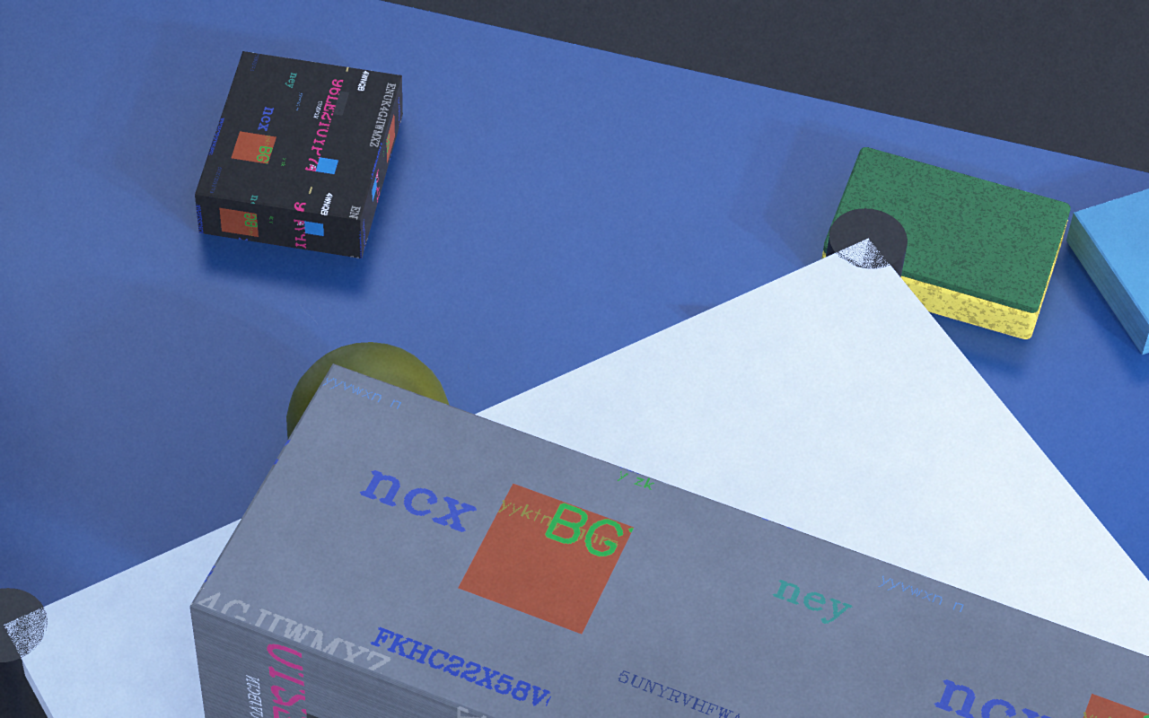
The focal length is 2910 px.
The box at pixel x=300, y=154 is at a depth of one hundred twenty-seven centimetres.
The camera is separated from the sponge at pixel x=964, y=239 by one hundred twenty-six centimetres.
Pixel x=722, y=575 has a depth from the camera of sixty-one centimetres.
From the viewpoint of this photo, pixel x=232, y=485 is one hundred twenty centimetres away.
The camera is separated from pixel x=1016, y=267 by one hundred twenty-five centimetres.
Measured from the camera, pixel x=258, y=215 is one hundred twenty-six centimetres away.
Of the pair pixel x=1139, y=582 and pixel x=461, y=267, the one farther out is pixel x=461, y=267.
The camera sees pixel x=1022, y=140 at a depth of two hundred eighteen centimetres.
